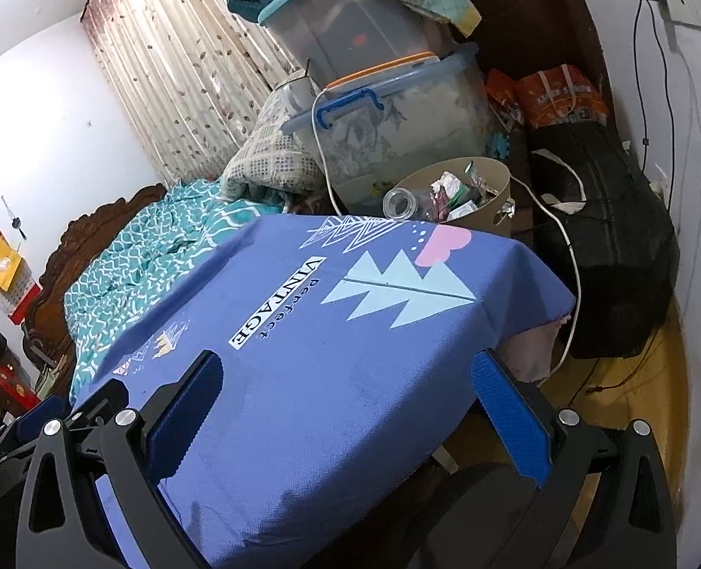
I'd like the distance from the camera to the point at [361, 328]. In centimeters, please. Tell me briefly.
=> The point at [361, 328] has a depth from the camera of 28.3 cm.
Estimate how far from the lens the point at [392, 141] is. In centimeters, please. Tell me briefly.
=> The range from the camera to the point at [392, 141] is 60.2 cm.
distance camera the point at [501, 233]
In centimeters, please. Tell me briefly.
=> Seen from the camera, the point at [501, 233] lies at a depth of 41.3 cm.
